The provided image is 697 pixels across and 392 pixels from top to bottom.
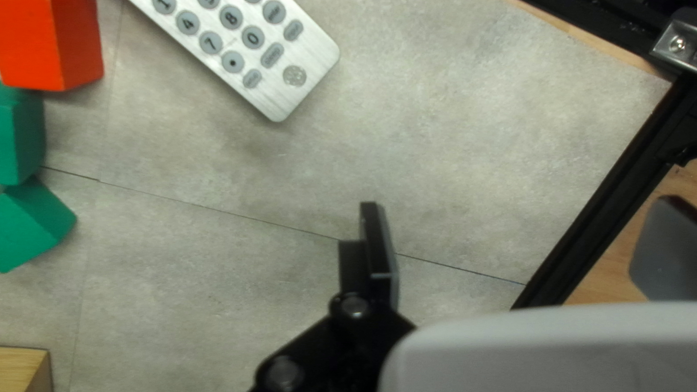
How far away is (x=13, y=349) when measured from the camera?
305 millimetres

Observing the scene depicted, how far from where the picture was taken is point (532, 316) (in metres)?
0.08

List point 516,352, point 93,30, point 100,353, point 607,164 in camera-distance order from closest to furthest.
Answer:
point 516,352 → point 93,30 → point 607,164 → point 100,353

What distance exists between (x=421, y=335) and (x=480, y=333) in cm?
1.0

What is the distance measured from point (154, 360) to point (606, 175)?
1.096ft

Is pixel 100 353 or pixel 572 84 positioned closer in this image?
pixel 572 84

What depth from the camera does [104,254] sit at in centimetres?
28.0

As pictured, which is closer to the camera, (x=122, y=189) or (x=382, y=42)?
(x=382, y=42)

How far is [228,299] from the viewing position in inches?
12.20

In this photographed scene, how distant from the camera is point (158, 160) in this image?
254 millimetres

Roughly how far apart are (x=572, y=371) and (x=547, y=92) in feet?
0.73

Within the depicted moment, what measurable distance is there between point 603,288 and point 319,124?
0.25 m

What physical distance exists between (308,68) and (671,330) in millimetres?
174

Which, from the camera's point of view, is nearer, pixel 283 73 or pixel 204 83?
pixel 283 73

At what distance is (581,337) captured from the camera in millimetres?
77

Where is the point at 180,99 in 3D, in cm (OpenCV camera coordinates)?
(-8.6, -5.0, 23.9)

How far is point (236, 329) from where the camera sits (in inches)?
12.78

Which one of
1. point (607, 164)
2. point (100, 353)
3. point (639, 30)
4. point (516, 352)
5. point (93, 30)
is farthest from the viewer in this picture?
point (100, 353)

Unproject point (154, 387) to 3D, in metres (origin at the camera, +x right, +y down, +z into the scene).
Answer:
(-0.147, 0.145, 0.343)

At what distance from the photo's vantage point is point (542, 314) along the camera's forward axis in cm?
8.2

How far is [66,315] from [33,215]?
0.321 ft

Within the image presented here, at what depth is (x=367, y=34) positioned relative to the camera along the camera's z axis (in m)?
0.23

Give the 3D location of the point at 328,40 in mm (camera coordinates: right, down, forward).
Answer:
(-9, -70, 210)
